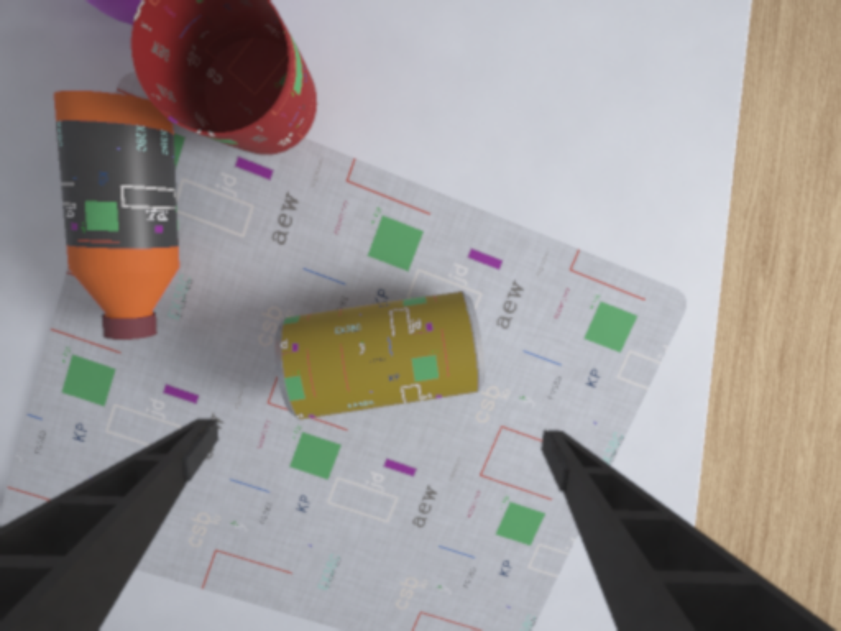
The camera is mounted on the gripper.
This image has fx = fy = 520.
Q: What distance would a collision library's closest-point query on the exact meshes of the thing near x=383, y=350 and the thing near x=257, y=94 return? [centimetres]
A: 10 cm
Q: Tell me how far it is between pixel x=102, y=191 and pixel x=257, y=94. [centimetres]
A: 11 cm
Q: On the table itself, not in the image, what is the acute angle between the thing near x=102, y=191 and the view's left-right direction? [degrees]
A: 88°
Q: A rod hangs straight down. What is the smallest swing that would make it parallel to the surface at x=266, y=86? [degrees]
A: 90°
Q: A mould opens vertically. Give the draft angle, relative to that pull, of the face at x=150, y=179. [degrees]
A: 34°
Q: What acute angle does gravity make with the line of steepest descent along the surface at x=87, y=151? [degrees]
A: 87°
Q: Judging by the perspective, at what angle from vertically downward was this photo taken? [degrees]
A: 11°
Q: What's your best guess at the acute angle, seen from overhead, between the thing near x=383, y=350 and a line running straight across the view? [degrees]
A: 8°
